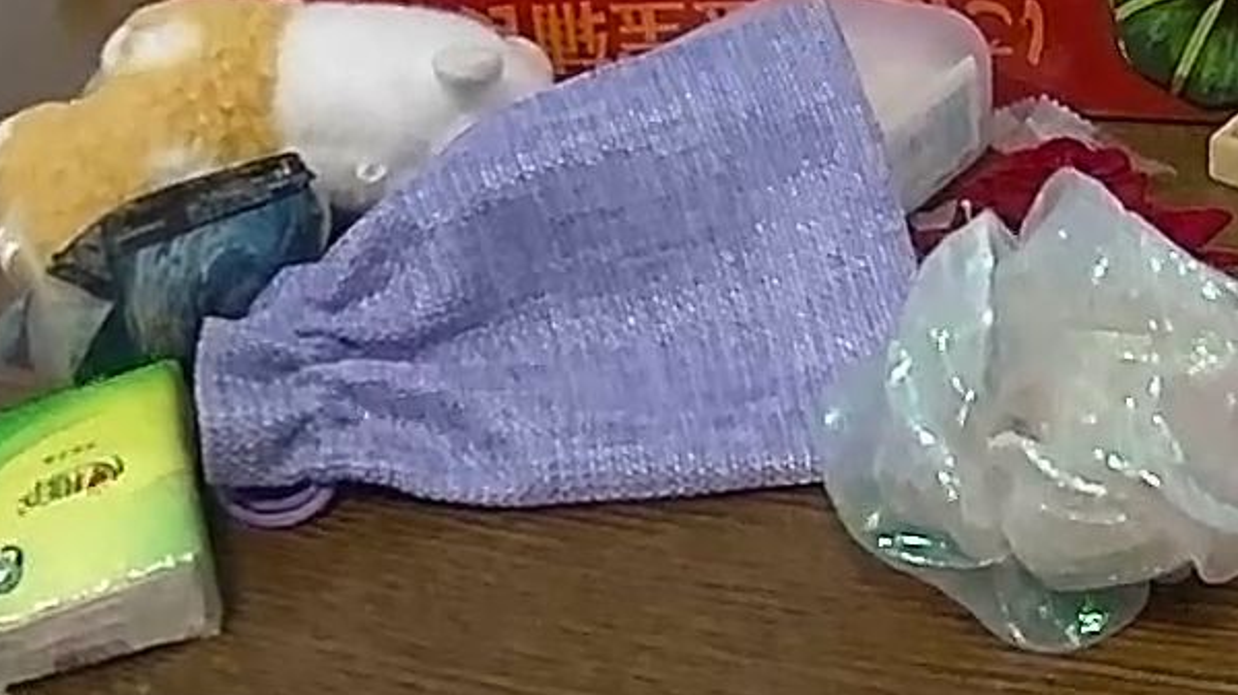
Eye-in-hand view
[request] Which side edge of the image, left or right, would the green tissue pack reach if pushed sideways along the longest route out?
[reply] Right.
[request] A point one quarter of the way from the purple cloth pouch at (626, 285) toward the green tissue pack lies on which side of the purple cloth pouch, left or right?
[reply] Left.
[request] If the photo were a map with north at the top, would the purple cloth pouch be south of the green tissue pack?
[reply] No.
